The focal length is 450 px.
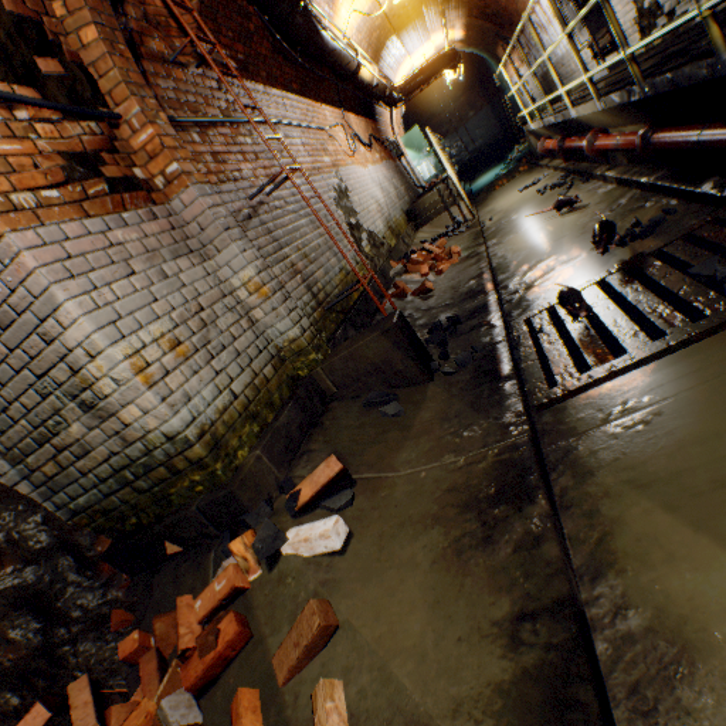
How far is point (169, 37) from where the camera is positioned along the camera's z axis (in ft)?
13.6

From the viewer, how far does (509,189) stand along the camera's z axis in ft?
35.7

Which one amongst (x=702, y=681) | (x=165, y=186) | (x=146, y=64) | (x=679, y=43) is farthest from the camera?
(x=679, y=43)

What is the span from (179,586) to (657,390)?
263 cm

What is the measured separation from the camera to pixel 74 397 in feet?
7.92

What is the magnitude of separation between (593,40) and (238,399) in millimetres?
8208

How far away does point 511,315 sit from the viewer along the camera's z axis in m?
4.03

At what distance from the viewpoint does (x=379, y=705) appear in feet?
4.68

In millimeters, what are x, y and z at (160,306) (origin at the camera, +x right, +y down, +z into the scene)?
(-1188, -327, 2668)

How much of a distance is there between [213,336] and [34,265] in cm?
104

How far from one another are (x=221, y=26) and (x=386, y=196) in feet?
19.2

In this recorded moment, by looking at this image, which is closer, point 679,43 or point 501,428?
point 501,428

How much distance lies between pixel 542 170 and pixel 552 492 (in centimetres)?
1000

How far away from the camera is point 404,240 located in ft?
30.1

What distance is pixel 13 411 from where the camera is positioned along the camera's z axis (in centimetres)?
255

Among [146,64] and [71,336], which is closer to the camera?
[71,336]

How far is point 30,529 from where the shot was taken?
2703mm

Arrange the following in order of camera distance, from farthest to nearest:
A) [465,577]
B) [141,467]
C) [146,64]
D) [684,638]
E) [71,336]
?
[146,64]
[141,467]
[71,336]
[465,577]
[684,638]

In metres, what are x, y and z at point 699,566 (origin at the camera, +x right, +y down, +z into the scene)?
(1.02, 0.62, 1.37)

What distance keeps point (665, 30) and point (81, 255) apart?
12.0ft

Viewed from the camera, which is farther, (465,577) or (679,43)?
(679,43)

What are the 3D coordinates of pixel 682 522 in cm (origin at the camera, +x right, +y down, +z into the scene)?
(107, 54, 151)

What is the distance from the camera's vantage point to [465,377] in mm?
3154
